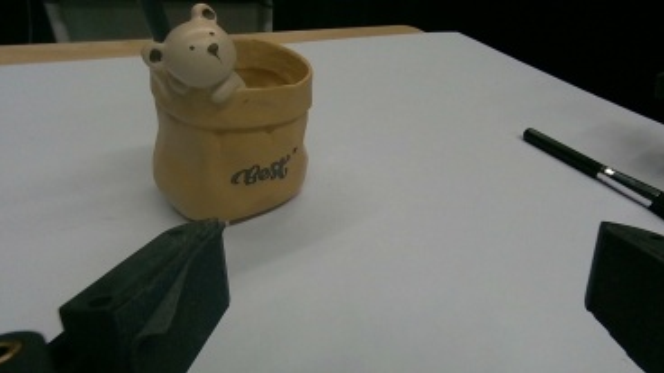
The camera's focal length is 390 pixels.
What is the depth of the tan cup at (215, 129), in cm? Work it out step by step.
Real size ≈ 7.0 cm
Opposite edges: (159, 129), (304, 129)
Apparent size = 304 - 159 = 145 px
Depth = focal length * real size / apparent size = 390 * 7.0 / 145 = 18.8 cm
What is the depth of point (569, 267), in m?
0.243
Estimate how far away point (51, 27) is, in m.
1.258
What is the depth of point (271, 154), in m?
0.201
